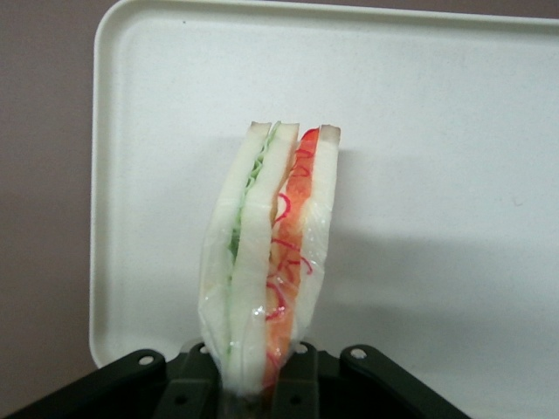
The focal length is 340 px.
Q1. How far is the sandwich near (269, 262) from where the picture was taken? [centimetres]
A1. 10.8 centimetres

Q2. Out of point (200, 379) and point (109, 265), which is closer in?
A2. point (200, 379)

Q3. Depth to point (76, 17), please. [centimetres]
A3. 22.6 centimetres

Q4. the depth at point (374, 142)? [centimetres]
A4. 21.9 centimetres

Q5. Give the 3D distance separating point (120, 169) and point (147, 333). [centimetres]
A5. 12.0 centimetres

Q6. How far into the scene is point (120, 169), counting from the camera? [centimetres]
A6. 23.4 centimetres

Q7. Is the gap between the camera and point (420, 266) smaller than 10 centimetres? True or false?
A7. false

